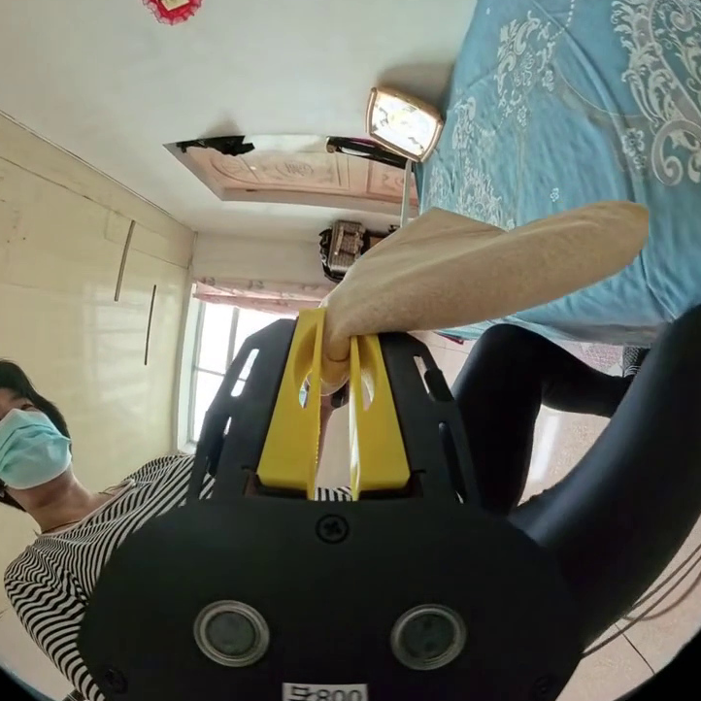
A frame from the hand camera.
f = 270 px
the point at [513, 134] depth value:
0.5 metres.
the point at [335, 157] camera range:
1.8 metres.
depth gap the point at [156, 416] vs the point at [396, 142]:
2.4 metres.
